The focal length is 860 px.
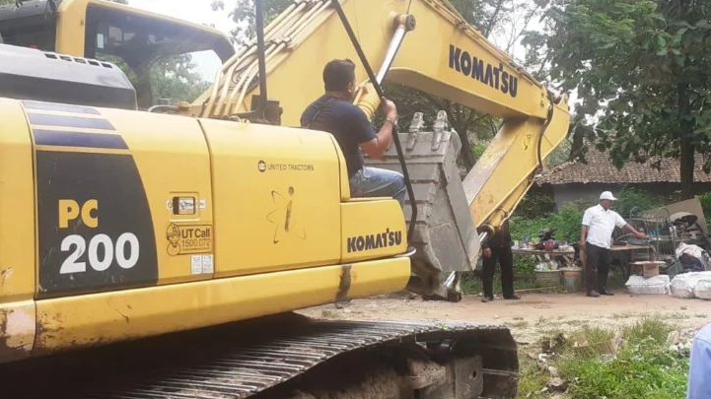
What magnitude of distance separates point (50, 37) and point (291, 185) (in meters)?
1.58

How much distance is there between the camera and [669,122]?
44.2 feet

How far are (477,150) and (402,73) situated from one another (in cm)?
2148

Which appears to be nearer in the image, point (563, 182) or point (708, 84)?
point (708, 84)

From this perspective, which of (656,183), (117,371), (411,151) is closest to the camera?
(117,371)

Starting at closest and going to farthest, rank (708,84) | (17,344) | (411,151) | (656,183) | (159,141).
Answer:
(17,344) → (159,141) → (411,151) → (708,84) → (656,183)

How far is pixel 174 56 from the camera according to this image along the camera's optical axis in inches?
202

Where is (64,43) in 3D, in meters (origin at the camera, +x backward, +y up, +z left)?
(-4.48, 0.77, 1.44)

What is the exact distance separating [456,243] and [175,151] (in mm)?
2538

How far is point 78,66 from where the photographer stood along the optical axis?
355 centimetres

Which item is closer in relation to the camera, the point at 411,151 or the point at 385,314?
the point at 411,151

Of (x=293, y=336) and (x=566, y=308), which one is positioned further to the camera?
(x=566, y=308)

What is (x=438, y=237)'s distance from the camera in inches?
212

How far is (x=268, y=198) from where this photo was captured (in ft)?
12.6

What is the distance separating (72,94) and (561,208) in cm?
2384

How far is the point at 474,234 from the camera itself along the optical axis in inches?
228

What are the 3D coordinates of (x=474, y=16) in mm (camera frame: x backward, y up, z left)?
(-19397, 4136, -2700)

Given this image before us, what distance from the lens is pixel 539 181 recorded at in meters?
27.7

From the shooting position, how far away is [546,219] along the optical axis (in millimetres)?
23107

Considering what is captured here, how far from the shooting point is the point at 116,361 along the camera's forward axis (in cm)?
413

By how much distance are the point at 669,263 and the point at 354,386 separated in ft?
33.9

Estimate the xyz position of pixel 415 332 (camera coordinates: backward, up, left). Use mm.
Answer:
(-4790, -745, -338)

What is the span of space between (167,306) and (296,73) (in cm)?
183
